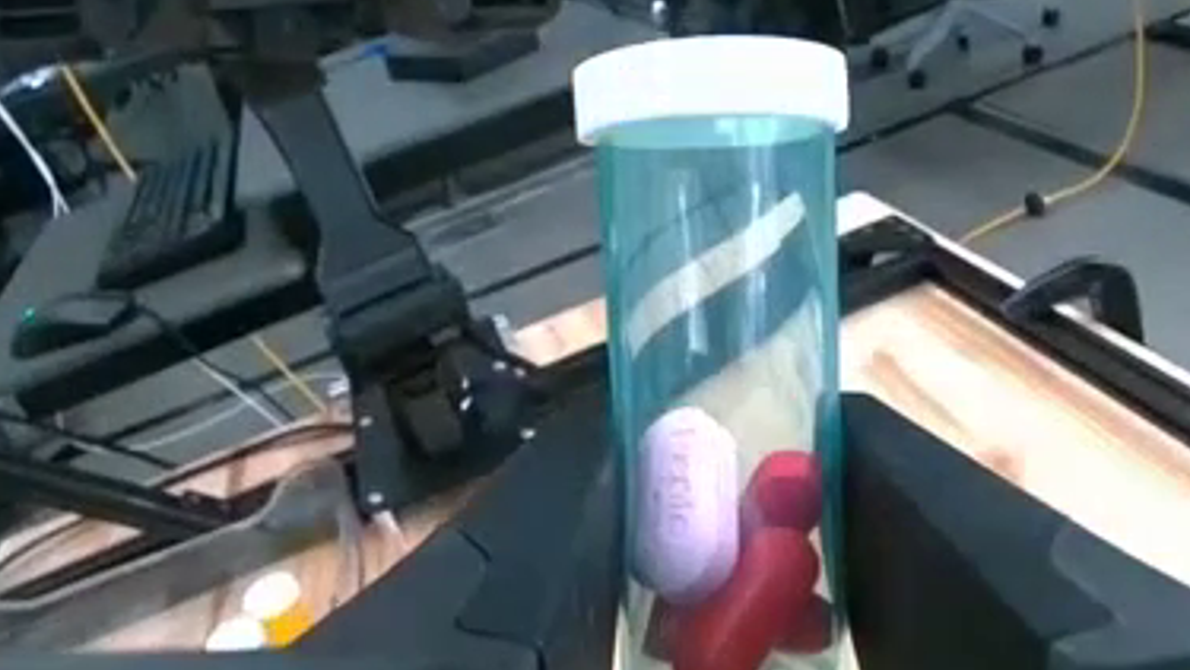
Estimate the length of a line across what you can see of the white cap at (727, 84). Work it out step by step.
Physical size ≈ 2.4 cm
Endpoints: (574, 92), (847, 78)
Size in pixels = √((847 − 574)² + (92 − 78)²) = 273 px
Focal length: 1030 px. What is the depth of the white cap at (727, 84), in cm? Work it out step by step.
Depth = focal length × physical size ÷ size in pixels = 1030 × 2.4 ÷ 273 = 9.1 cm
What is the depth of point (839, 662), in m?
0.093
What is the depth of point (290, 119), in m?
0.649
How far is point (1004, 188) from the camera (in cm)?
281.9
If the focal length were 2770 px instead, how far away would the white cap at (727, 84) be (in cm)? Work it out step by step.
Depth = focal length × physical size ÷ size in pixels = 2770 × 2.4 ÷ 273 = 24.4 cm
